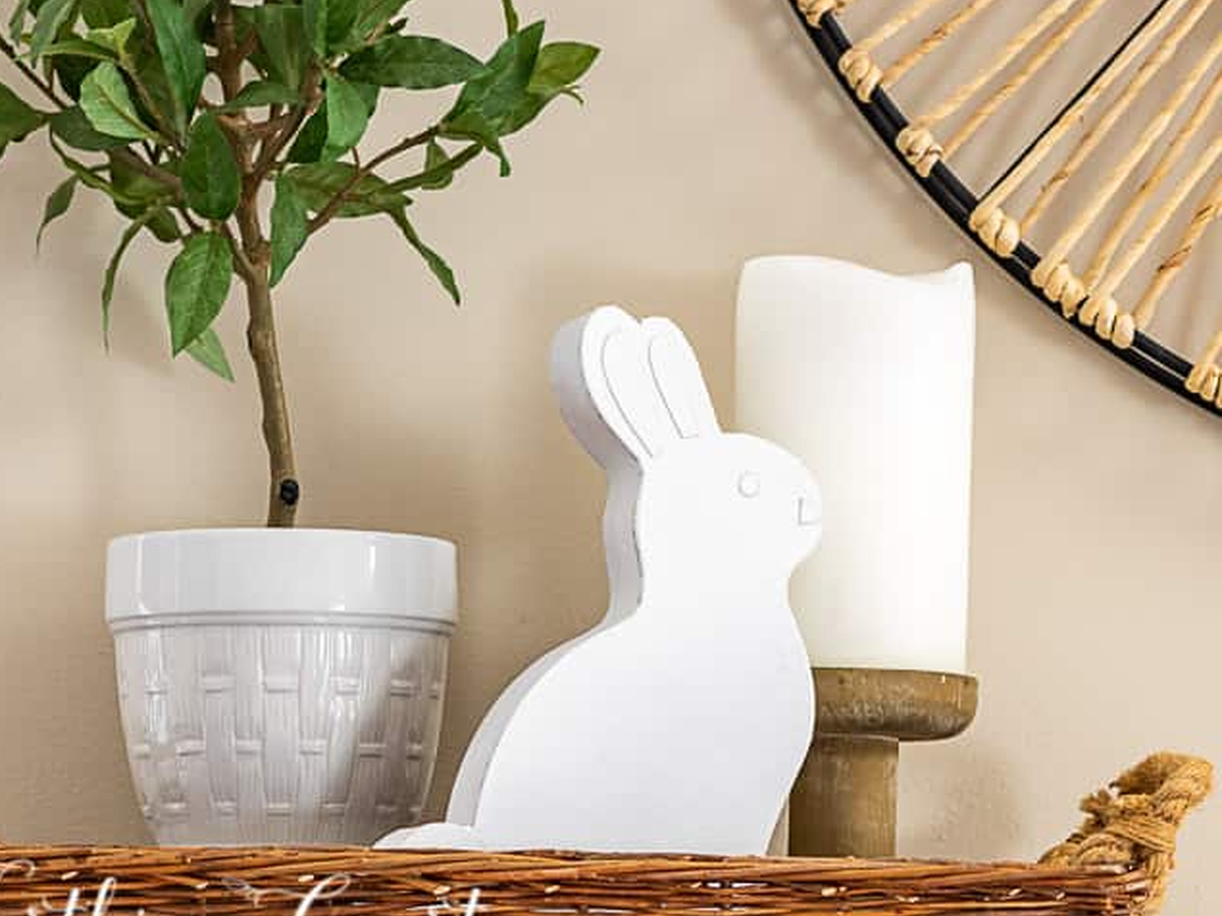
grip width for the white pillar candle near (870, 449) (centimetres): 7.6
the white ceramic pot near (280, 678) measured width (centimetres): 10.6
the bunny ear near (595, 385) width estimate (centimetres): 1.8
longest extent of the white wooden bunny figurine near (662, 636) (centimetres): 16.4
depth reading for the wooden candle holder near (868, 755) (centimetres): 112.4
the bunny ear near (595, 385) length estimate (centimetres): 4.9
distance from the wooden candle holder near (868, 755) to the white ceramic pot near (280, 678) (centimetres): 20.2
